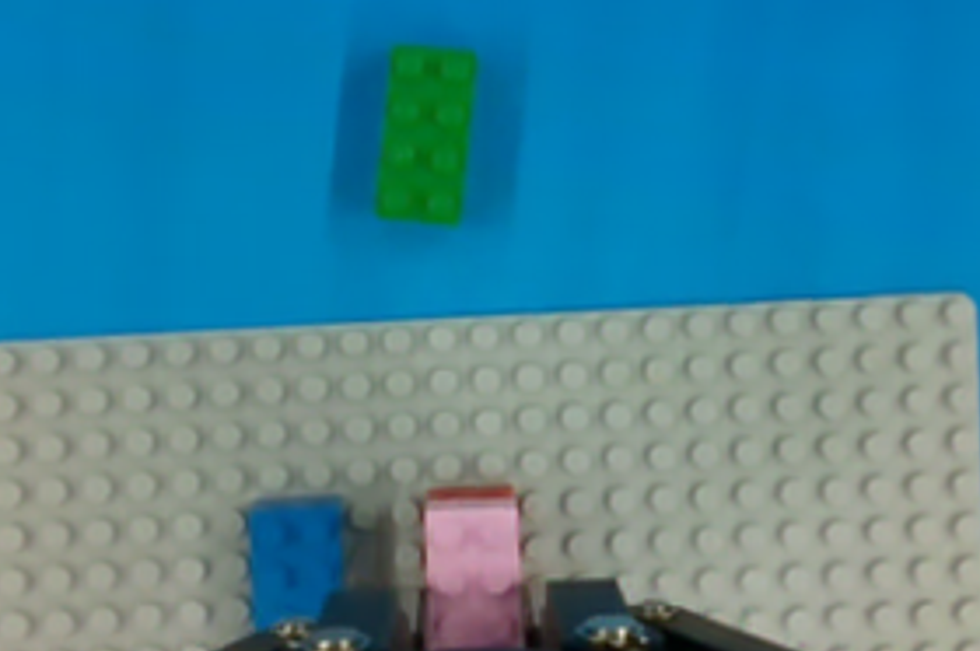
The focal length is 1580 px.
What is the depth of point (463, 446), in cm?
29.3
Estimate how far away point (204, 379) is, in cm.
29.2
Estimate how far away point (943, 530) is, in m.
0.297
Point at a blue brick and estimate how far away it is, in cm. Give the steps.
Position in the image: (292, 523)
Endpoints: (249, 565), (343, 559)
Apparent size = √((343 − 249)² + (565 − 559)²) = 94 px
Physical size ≈ 1.6 cm
Distance from the camera = focal length × physical size / apparent size = 1580 × 1.6 / 94 = 26.9 cm
